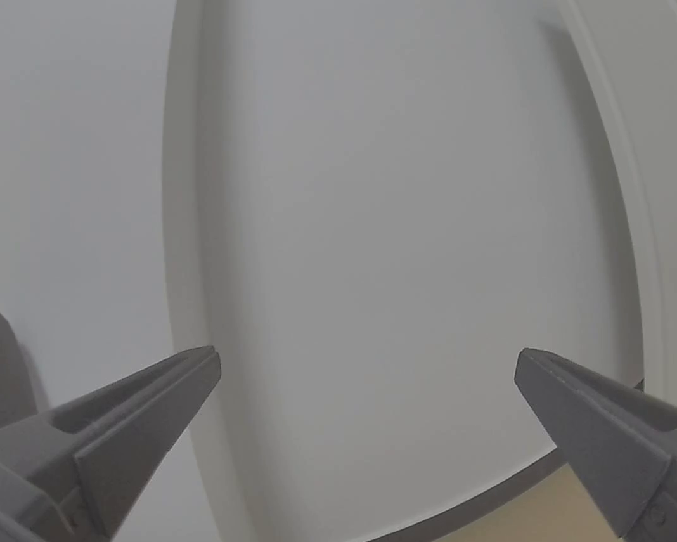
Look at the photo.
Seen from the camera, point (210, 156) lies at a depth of 0.632 m.
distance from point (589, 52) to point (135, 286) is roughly 1.168 m
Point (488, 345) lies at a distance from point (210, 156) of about 0.803 m.
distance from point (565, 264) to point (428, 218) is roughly 0.506 m
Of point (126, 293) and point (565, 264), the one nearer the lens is point (126, 293).
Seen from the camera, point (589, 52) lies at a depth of 0.628 m.
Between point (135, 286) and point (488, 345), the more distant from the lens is point (488, 345).
